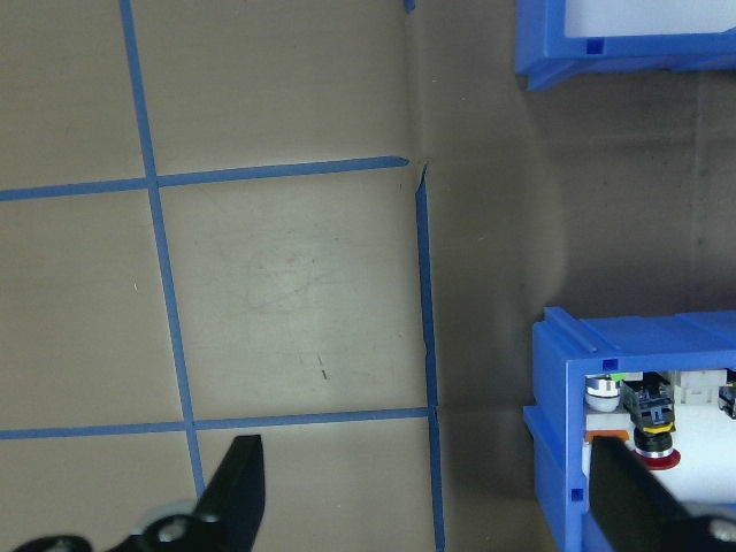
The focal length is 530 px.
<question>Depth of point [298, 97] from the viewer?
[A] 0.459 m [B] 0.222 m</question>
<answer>[A]</answer>
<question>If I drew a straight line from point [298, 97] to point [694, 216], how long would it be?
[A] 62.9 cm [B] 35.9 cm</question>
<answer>[B]</answer>
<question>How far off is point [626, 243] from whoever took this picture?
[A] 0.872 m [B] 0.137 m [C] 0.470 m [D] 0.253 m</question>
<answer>[C]</answer>
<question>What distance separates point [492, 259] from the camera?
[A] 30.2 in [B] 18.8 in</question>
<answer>[B]</answer>
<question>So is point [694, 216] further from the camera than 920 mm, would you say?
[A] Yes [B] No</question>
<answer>[B]</answer>
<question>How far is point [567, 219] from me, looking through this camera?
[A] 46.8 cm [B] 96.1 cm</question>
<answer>[A]</answer>
